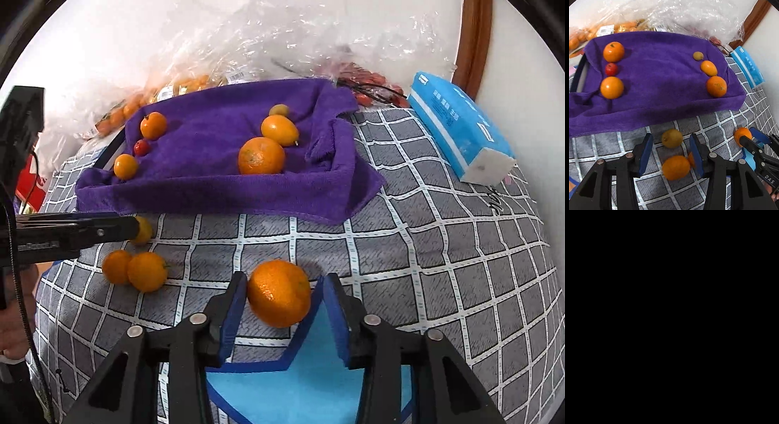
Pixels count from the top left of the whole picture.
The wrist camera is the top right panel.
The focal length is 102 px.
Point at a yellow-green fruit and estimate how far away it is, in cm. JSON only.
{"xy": [671, 141], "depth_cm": 12.2}
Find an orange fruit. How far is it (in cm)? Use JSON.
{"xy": [675, 167], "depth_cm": 10.6}
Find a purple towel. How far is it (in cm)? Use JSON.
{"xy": [656, 87], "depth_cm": 16.4}
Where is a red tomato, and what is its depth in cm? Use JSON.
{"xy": [611, 69], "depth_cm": 13.8}
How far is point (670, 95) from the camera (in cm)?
16.5
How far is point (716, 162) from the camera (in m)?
0.066
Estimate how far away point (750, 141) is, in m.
0.127
